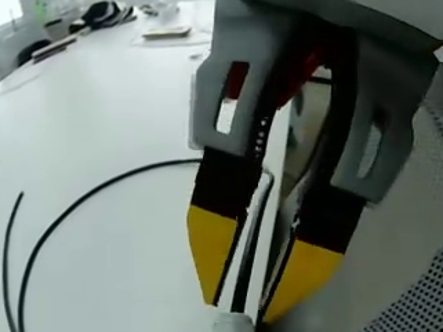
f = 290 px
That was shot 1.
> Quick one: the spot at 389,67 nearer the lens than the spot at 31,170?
yes
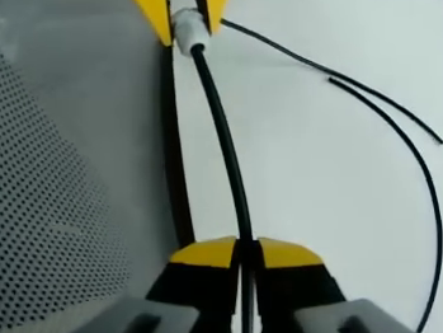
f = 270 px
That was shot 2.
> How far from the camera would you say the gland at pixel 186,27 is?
around 135 mm
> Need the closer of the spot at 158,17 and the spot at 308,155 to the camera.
the spot at 158,17
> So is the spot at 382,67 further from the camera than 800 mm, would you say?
no
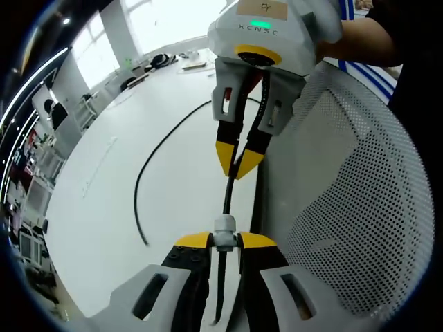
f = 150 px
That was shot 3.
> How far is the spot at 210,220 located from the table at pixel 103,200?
around 341 mm
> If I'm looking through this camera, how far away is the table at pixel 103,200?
around 321 mm
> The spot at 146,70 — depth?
around 1100 mm
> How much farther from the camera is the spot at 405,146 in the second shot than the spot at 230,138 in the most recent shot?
140 mm
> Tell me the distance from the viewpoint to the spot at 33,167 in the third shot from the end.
around 450 mm
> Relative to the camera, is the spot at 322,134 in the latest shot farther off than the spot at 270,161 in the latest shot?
no
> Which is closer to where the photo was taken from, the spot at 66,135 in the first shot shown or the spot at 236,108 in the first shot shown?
the spot at 236,108 in the first shot shown
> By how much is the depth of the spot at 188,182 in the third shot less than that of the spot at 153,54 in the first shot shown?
502 mm
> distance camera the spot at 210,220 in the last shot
around 257 mm
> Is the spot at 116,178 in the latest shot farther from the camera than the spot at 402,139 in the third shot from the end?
yes
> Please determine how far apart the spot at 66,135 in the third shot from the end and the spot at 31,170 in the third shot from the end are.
around 101 mm
